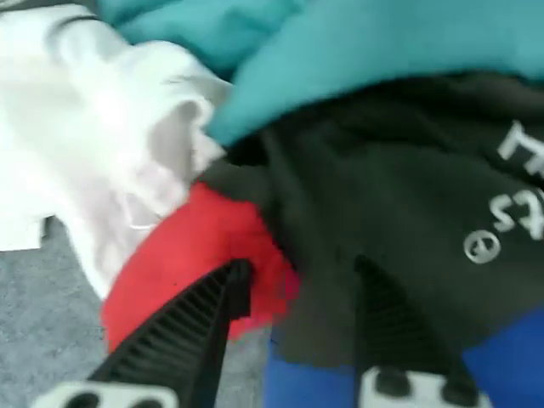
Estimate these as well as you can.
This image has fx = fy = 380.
[request] Checking: how far is the spot at x=410, y=315 from my camera right now?
A) 98 mm B) 64 mm
[reply] A) 98 mm
[request] Kindly provide the distance between the spot at x=65, y=127 and the spot at x=410, y=315.
A) 82 mm B) 341 mm C) 40 mm D) 167 mm
[reply] D) 167 mm
[request] Depth to the spot at x=12, y=263, please.
A) 446 mm B) 908 mm C) 1846 mm D) 220 mm
[reply] D) 220 mm
